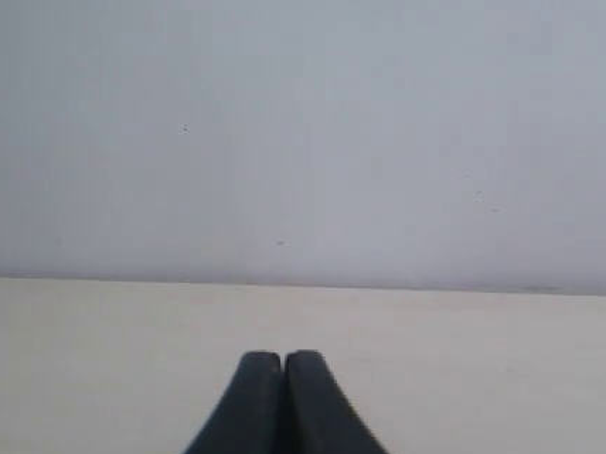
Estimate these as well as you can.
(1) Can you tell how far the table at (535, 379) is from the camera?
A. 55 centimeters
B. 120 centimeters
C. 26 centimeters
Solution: A
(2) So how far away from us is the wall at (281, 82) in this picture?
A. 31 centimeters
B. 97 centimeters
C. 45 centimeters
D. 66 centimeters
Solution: D
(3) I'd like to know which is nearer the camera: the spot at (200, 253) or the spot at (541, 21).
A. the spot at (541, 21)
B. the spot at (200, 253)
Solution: A
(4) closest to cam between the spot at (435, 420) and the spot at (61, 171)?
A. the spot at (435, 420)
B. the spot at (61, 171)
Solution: A
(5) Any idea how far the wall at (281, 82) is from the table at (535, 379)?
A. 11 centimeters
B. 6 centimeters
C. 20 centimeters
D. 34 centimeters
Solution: D
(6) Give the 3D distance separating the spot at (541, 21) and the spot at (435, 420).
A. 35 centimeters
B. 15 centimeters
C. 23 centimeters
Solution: A
